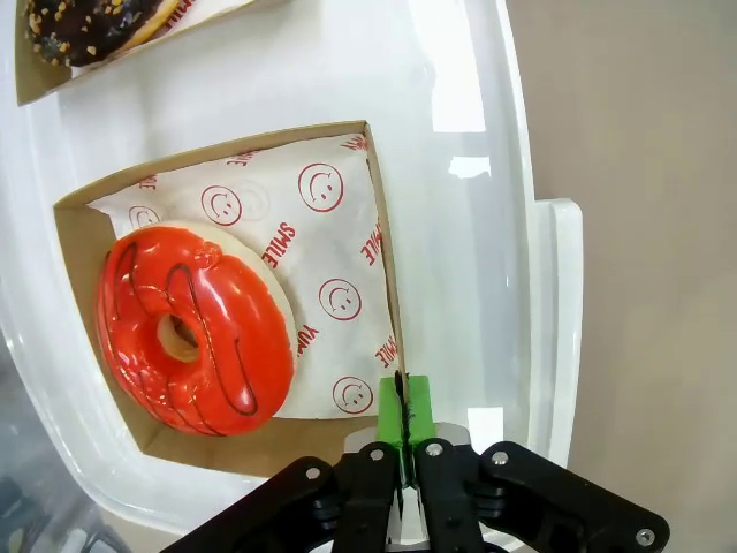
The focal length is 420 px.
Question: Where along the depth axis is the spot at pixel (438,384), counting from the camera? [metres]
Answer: 0.172 m

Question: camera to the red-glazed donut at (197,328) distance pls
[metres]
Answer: 0.143 m

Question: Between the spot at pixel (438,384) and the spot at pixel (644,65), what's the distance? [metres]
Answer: 0.160 m

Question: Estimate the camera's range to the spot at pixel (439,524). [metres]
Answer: 0.074 m

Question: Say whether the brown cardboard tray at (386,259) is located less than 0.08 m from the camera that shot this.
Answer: no

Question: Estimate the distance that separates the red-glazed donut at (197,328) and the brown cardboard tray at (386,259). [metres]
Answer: 0.073 m

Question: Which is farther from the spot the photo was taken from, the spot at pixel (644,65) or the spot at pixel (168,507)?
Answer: the spot at pixel (168,507)

